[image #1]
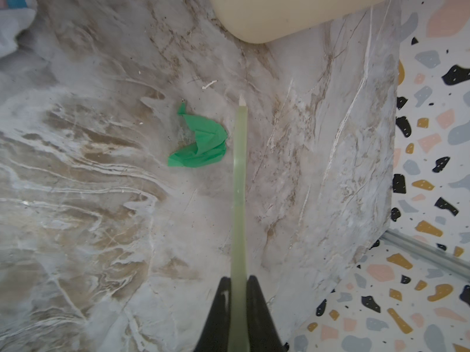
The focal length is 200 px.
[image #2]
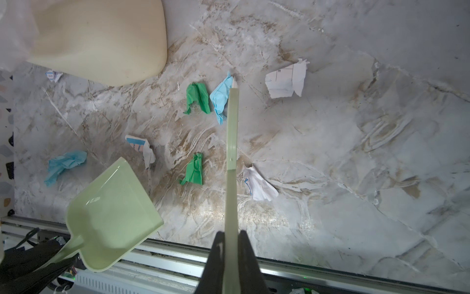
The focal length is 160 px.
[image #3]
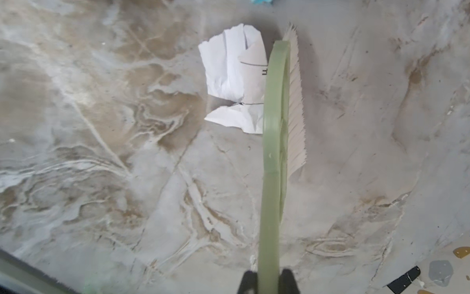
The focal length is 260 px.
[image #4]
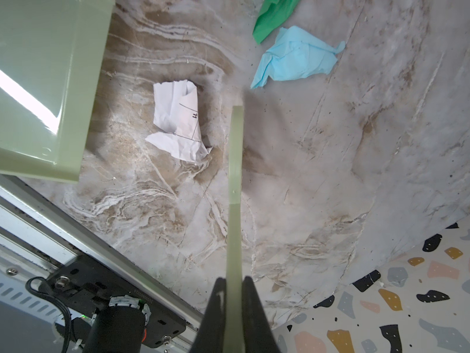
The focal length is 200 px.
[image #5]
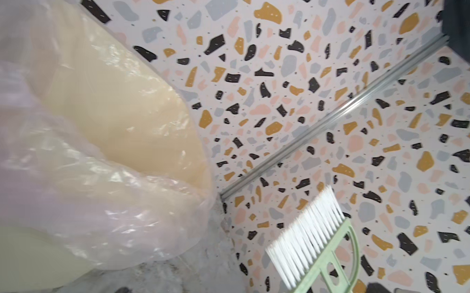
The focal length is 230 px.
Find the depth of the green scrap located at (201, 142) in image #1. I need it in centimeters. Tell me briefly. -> 19.4 cm or so.
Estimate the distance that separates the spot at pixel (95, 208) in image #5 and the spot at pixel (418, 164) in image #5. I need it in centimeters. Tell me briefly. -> Estimated: 81.8 cm.
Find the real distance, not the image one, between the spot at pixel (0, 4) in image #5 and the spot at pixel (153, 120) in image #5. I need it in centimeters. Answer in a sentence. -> I get 19.6 cm.
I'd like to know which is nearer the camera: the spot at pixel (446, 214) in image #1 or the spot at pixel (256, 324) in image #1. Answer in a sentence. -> It looks like the spot at pixel (256, 324) in image #1 is nearer.
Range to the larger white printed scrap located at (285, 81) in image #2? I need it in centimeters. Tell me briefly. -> Maybe 26.4 cm.
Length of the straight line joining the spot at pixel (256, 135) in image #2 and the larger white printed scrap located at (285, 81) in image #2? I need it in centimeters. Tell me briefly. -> Roughly 9.4 cm.
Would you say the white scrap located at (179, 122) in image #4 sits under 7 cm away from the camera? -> No.
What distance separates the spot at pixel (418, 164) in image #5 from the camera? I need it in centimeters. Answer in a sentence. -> It's about 66.6 cm away.
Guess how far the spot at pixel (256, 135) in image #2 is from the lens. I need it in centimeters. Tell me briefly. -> 29.7 cm or so.
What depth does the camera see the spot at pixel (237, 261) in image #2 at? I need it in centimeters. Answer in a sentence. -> The spot at pixel (237, 261) in image #2 sits about 7.2 cm away.
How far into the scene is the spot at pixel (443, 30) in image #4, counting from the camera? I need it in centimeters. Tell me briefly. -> Roughly 20.3 cm.
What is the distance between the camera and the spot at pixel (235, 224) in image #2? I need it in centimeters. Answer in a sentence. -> The depth is 8.8 cm.
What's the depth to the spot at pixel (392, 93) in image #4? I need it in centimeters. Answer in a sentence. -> I'd estimate 22.2 cm.
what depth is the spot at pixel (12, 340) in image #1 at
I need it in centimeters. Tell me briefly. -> Maybe 17.5 cm.
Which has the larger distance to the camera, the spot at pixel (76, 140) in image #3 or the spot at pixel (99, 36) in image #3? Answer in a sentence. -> It's the spot at pixel (76, 140) in image #3.
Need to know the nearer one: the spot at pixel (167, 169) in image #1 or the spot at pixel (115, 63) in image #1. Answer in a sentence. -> The spot at pixel (115, 63) in image #1 is closer.
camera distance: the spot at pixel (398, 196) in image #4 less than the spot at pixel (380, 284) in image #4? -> Yes.
